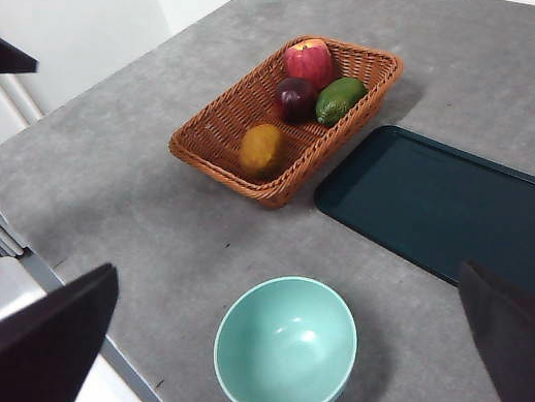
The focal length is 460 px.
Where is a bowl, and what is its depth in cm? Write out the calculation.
Position in the image: (284, 348)
Edge pixels: (214, 345), (357, 345)
Size in the image = 357 − 214 = 143 px
Actual size ≈ 12.0 cm
Depth = focal length × actual size ÷ size in the image = 460 × 12.0 ÷ 143 = 38.6 cm
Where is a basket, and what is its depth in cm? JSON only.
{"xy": [218, 141], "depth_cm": 64.1}
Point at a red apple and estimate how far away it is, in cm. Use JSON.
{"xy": [308, 60], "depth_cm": 64.3}
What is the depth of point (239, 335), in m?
0.414
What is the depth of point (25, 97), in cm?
135.1
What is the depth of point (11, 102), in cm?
134.2
